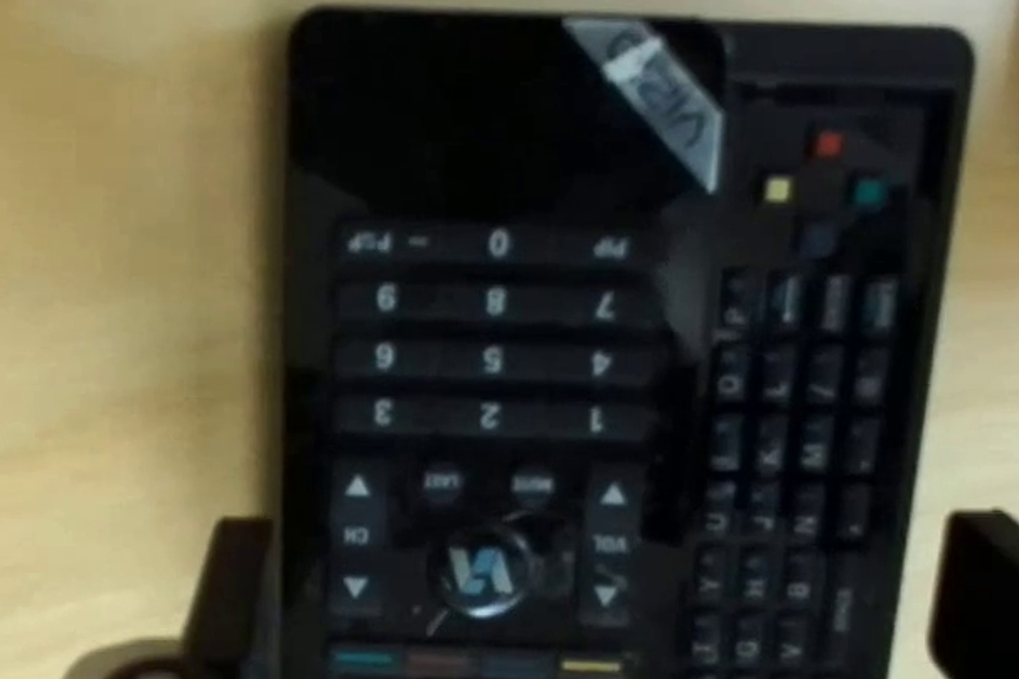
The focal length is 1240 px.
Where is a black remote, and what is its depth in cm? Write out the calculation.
Pixel: (615, 214)
Endpoints: (285, 419), (916, 437)
Apparent span = sqrt((916 - 285)^2 + (437 - 419)^2) = 631 px
Real span: about 8.5 cm
Depth = focal length * real span / apparent span = 1240 * 8.5 / 631 = 16.7 cm
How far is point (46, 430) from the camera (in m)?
0.161
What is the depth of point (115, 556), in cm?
16.9
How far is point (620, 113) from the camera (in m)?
0.153
